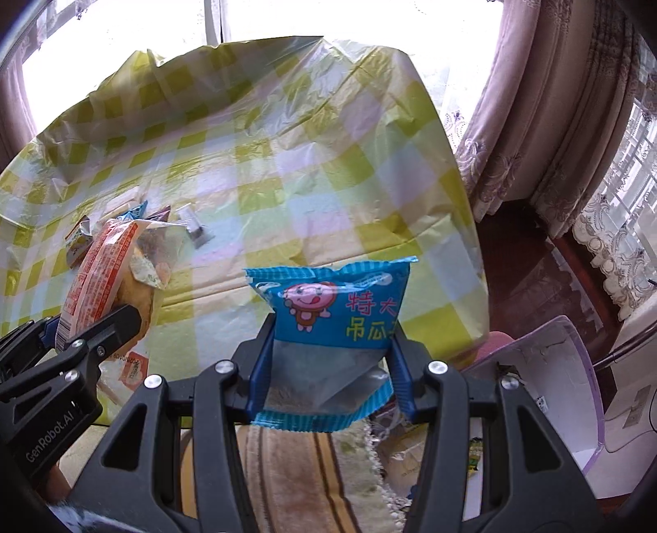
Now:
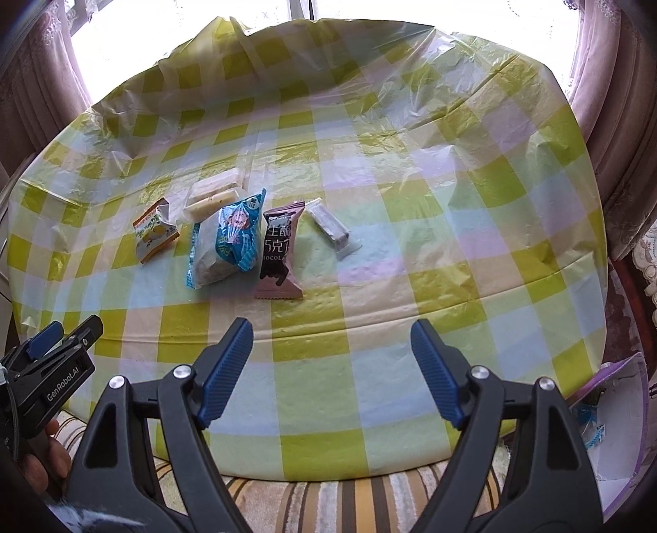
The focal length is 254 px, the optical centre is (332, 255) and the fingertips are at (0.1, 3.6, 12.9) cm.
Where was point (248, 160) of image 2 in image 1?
[149, 179]
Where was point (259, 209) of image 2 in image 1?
[141, 216]
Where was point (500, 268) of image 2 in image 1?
[338, 241]
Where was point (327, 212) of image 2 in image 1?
[190, 213]
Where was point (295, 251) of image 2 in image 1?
[167, 245]
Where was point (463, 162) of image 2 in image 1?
[320, 156]
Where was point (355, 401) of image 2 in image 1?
[196, 356]
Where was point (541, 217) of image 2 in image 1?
[389, 191]
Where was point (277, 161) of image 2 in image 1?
[169, 177]
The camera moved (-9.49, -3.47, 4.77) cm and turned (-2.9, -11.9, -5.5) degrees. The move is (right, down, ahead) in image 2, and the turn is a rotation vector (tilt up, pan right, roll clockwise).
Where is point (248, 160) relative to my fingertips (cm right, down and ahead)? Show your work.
In image 1: (149, 179)
Lens distortion: too large to triangulate
Depth by eye ≈ 30.8 cm
Right of the camera ≈ -11.2 cm
Down from the camera ≈ -12.8 cm
From the fingertips = (right, down, depth) - fingertips = (-11.2, -12.8, 30.8) - (0.1, 3.6, 12.9) = (-11.3, -16.4, 17.9) cm
Between the fingers? no
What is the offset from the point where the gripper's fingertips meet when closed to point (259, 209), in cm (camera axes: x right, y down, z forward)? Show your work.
In image 1: (141, 216)
Lens distortion: too large to triangulate
Depth by eye ≈ 21.0 cm
Right of the camera ≈ -6.3 cm
Down from the camera ≈ -4.0 cm
From the fingertips = (right, down, depth) - fingertips = (-6.3, -4.0, 21.0) - (0.1, 3.6, 12.9) = (-6.4, -7.6, 8.1) cm
Between the fingers? no
